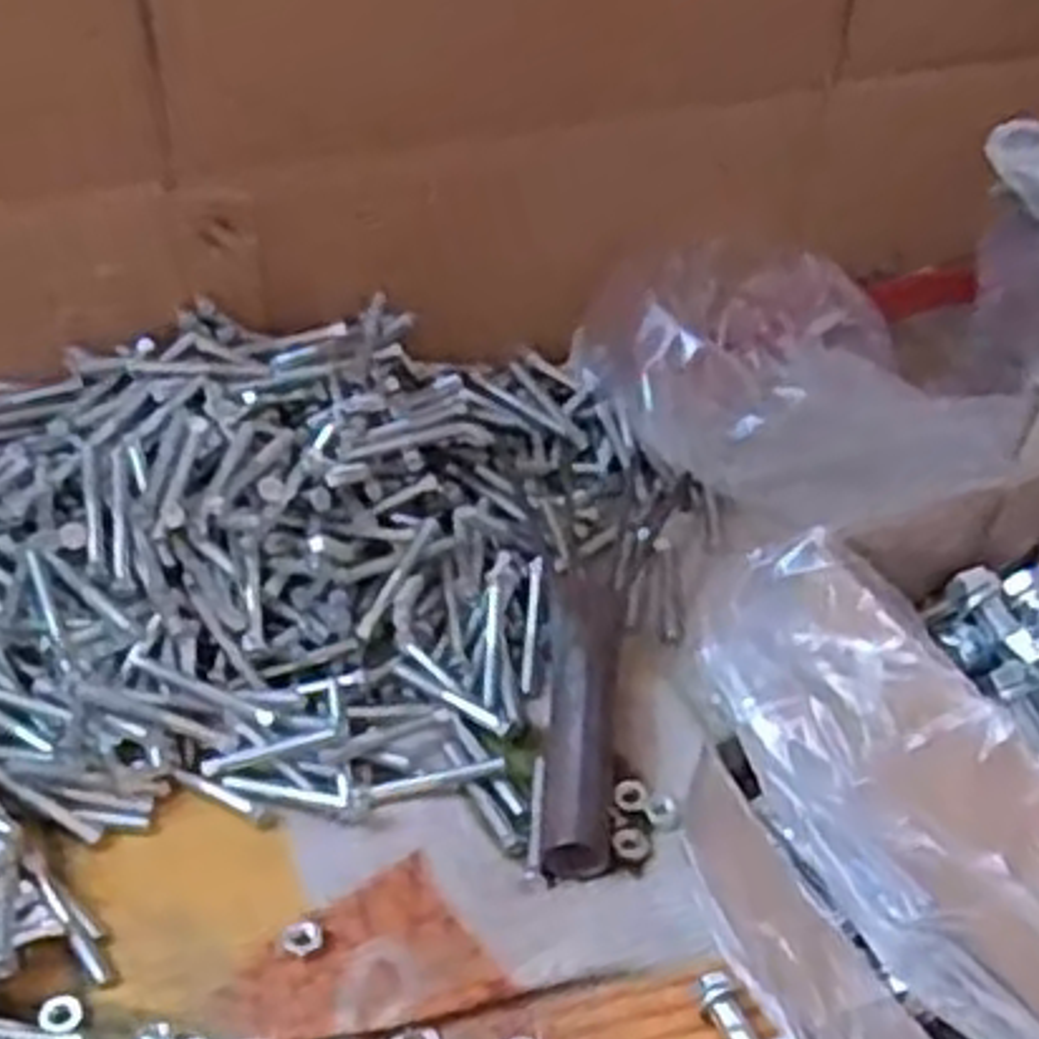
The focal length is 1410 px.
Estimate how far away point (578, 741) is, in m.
0.539
